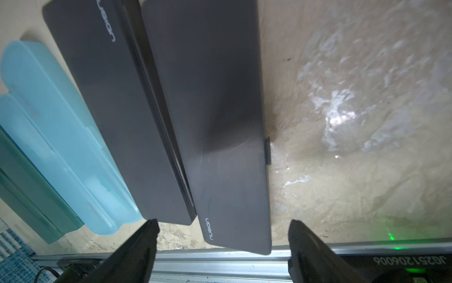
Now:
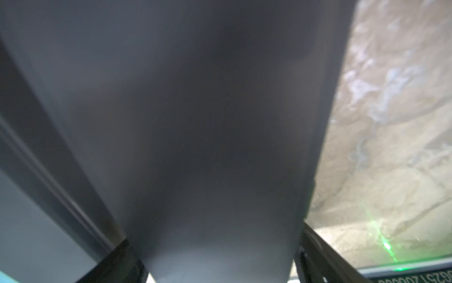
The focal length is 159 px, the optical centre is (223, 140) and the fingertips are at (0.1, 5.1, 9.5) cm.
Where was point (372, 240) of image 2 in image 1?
[357, 213]
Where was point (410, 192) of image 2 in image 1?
[374, 171]
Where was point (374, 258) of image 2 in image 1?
[365, 233]
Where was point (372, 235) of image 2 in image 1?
[356, 208]
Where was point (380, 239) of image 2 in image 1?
[363, 212]
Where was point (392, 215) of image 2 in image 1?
[366, 190]
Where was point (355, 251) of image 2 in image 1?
[346, 223]
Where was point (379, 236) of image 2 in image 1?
[362, 209]
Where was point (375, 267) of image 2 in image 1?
[368, 243]
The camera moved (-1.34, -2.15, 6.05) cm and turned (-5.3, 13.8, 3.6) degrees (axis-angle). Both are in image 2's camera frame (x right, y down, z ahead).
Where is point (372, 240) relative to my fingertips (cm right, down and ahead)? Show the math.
Match in image 1: (357, 213)
Lens distortion: small
With the camera's turn undone = (357, 213) rotated by (5.3, -13.8, -3.6) degrees = (302, 181)
Parallax in x = 302 − 372 = -70 px
Pixels from centre = 302 − 223 = 79 px
Depth = (focal length × move right − pixels from centre × move ahead) / parallax = (159 × (-1.34) − 79 × 6.05) / (-70) = (-213.06 − 477.95) / (-70) = -691.01 / (-70) = 9.9 cm
Right of the camera ≈ 9.3 cm
Down from the camera ≈ 5.8 cm
Offset = (right, down, depth) − fingertips = (9.3, 5.8, 9.9) − (0.1, 5.1, 9.5) = (9.2, 0.7, 0.4) cm
Is that point where the fingertips would close? no
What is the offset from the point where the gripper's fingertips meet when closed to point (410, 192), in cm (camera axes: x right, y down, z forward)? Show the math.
Match in image 1: (374, 171)
Lens distortion: small
With the camera's turn undone = (374, 171) rotated by (5.3, -13.8, -3.6) degrees = (314, 145)
Parallax in x = 314 − 410 = -96 px
Pixels from centre = 314 − 223 = 91 px
Depth = (focal length × move right − pixels from centre × move ahead) / parallax = (159 × (-1.34) − 91 × 6.05) / (-96) = (-213.06 − 550.55) / (-96) = -763.61 / (-96) = 8.0 cm
Right of the camera ≈ 9.4 cm
Down from the camera ≈ 2.4 cm
Offset = (right, down, depth) − fingertips = (9.4, 2.4, 8.0) − (0.1, 5.1, 9.5) = (9.3, -2.7, -1.5) cm
Is that point where the fingertips would close? no
